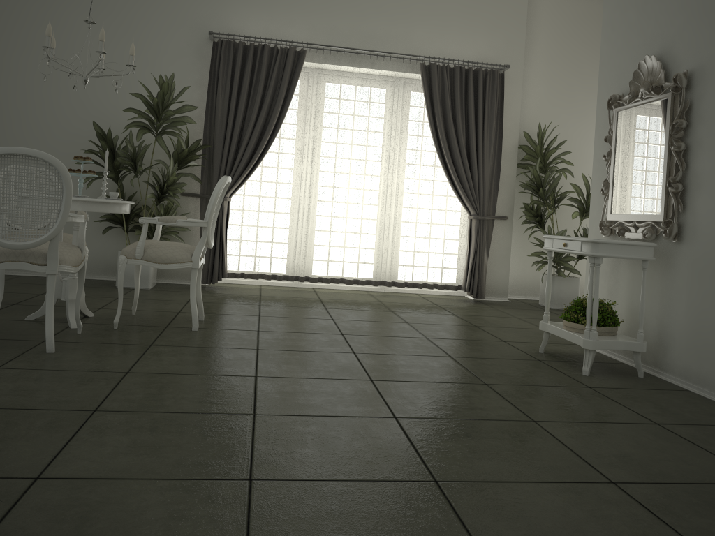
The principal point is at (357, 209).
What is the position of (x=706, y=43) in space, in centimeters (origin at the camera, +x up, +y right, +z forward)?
(96, 201, 355)

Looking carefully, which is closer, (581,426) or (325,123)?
(581,426)

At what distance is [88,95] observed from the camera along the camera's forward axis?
6.43 meters

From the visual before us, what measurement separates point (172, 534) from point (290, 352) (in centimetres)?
212

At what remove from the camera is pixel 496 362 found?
379 centimetres

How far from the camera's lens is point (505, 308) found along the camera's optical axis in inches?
254

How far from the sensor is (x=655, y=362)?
12.4ft

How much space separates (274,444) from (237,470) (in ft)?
0.81

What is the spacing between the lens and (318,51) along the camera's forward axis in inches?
267

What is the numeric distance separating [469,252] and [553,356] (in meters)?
2.72

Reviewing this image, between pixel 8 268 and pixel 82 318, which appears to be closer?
pixel 8 268

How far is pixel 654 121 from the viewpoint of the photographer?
12.7ft

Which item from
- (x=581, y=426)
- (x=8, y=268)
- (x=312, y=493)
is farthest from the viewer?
(x=8, y=268)

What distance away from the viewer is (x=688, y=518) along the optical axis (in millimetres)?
1834

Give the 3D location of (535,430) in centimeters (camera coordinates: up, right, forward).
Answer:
(-91, 74, 254)

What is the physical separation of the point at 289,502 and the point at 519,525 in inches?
25.5

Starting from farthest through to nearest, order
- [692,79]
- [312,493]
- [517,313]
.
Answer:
[517,313]
[692,79]
[312,493]

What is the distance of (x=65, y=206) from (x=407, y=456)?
219cm

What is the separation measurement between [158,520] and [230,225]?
201 inches

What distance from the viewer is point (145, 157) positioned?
256 inches

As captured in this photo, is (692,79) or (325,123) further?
(325,123)

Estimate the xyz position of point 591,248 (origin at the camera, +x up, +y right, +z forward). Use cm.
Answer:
(-23, 138, 362)

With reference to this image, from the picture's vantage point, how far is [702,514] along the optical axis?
187 centimetres
